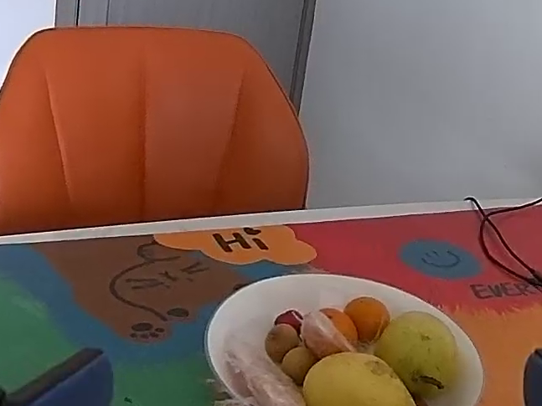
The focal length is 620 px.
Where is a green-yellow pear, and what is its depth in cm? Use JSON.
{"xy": [415, 346], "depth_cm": 41.7}
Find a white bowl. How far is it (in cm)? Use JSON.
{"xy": [441, 405], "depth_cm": 41.8}
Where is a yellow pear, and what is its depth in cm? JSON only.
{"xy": [358, 394], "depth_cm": 36.2}
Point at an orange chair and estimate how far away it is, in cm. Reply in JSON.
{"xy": [145, 141], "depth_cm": 88.7}
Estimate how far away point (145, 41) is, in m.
0.886
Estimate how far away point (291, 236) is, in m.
0.679
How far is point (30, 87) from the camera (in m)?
0.759
